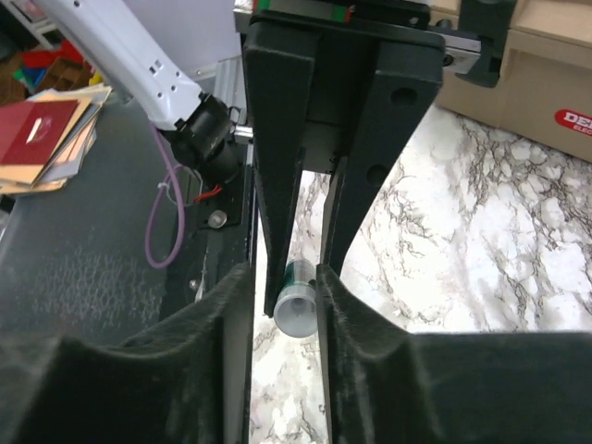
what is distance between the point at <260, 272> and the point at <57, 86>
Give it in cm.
~223.8 cm
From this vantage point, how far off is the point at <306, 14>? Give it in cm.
~10.6 cm
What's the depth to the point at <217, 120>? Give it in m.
~0.477 m
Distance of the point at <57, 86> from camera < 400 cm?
Yes
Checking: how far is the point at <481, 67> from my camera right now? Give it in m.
~0.386 m
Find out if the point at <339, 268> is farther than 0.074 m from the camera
Yes
